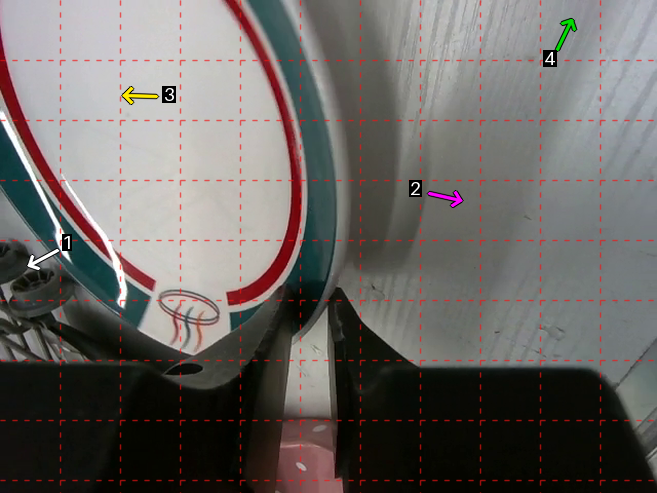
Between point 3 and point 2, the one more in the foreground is point 2.
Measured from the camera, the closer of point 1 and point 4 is point 4.
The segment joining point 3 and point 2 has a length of one hundred twenty-eight millimetres.
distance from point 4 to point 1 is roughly three hundred thirty-three millimetres
